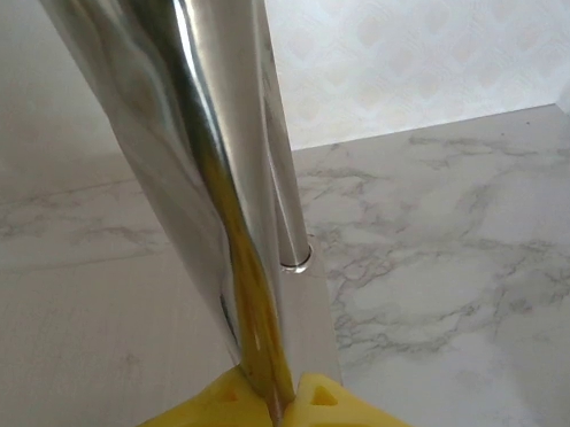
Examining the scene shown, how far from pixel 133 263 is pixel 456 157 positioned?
340 mm

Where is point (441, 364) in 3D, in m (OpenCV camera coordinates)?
(0.111, 0.107, 0.319)

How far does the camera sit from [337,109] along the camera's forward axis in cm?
48.4

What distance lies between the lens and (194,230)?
0.07 meters

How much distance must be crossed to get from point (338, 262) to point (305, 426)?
12.94 inches

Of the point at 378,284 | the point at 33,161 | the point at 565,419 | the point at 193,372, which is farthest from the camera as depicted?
the point at 33,161

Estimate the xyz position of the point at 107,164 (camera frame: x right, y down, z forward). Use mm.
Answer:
(-196, -54, 496)

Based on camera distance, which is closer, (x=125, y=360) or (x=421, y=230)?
(x=125, y=360)

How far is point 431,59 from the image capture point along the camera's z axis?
1.498 feet

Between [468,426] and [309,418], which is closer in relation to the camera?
[309,418]

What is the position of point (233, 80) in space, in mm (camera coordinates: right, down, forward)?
(-7, -18, 63)

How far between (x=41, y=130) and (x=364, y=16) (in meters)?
0.34

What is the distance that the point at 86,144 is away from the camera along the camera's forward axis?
1.555 feet

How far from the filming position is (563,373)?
0.30m

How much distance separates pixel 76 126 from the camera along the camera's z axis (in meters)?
0.46

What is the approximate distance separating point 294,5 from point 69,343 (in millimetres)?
350

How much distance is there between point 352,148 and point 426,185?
0.10 metres

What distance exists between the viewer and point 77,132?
1.522 feet

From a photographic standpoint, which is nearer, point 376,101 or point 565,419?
point 565,419

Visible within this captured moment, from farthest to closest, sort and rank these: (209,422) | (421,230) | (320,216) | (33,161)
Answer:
(33,161) → (320,216) → (421,230) → (209,422)

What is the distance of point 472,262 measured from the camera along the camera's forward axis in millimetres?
377

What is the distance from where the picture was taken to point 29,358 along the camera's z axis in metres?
0.36

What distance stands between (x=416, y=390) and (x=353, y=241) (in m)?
0.14
